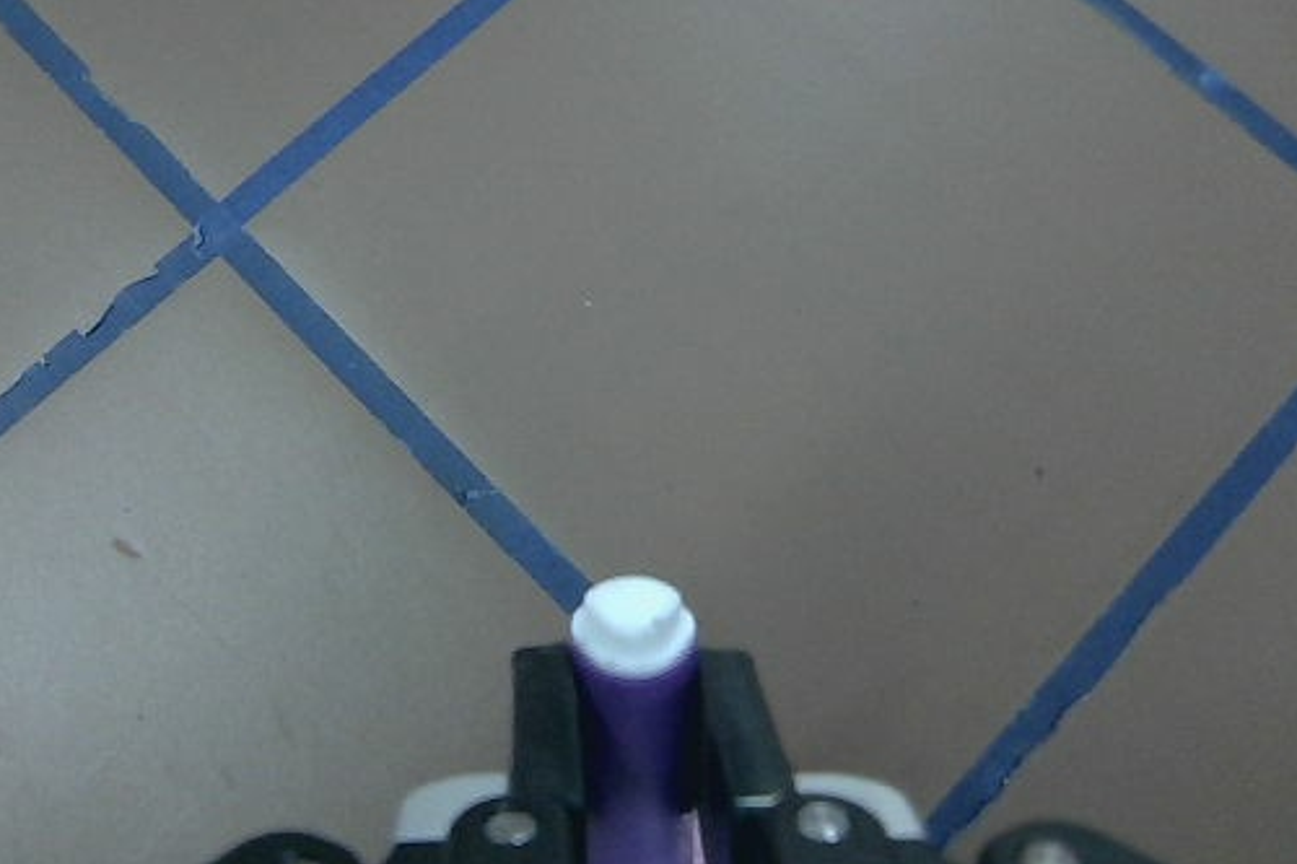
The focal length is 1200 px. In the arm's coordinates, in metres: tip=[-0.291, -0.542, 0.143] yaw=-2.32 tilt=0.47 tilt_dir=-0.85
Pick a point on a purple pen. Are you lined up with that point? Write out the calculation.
Purple pen: at (634, 751)
Going straight down, the gripper lands at: (632, 724)
Gap right in the image ≈ -0.002 m
Gap up in the image ≈ -0.003 m
Image right, in the arm's axes = (cos(yaw), sin(yaw)) = (cos(-2.32), sin(-2.32)) = (-0.681, -0.732)
Image up, in the arm's axes = (-sin(yaw), cos(yaw)) = (0.732, -0.681)
Move = gap right · image right + gap up · image up = -0.002 · (-0.681, -0.732) + (-0.003) · (0.732, -0.681) = (-0.001, 0.004) m
Target = tip + move = (-0.291, -0.542) + (-0.001, 0.004) = (-0.292, -0.538) m
Length of the move = √((-0.001)² + 0.004²) = 0.004 m
Lined up (within 0.02 m)? 0.004 < 0.02, so yes
